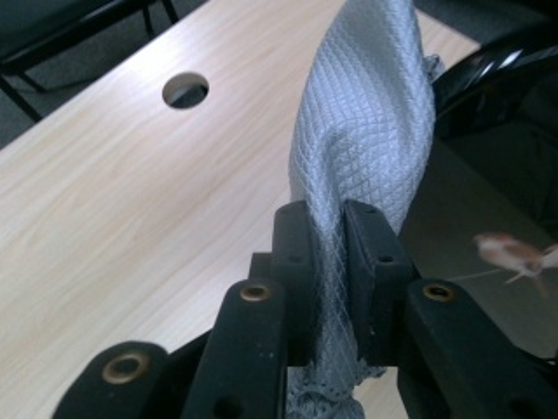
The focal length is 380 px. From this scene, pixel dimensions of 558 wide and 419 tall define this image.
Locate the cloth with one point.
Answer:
(365, 131)

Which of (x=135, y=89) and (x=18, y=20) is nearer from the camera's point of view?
(x=135, y=89)

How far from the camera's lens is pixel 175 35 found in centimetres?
42.7

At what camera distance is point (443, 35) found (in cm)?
40.5

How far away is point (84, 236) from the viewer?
1.119 ft

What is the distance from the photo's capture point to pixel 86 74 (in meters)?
1.299

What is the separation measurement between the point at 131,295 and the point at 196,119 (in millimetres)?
178

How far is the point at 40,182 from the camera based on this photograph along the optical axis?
1.201ft

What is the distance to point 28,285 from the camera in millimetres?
328

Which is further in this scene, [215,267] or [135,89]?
[135,89]

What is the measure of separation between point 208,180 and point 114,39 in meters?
1.274

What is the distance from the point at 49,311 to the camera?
318 mm

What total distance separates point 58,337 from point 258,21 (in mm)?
371

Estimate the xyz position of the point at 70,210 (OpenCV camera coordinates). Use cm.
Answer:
(-19.2, 0.1, 35.2)

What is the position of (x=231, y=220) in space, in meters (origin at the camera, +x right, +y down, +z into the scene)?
(-0.042, 0.010, 0.336)

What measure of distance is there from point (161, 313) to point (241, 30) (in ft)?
1.019

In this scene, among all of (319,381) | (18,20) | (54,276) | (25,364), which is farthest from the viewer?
(18,20)

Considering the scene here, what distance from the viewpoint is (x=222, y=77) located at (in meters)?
0.399
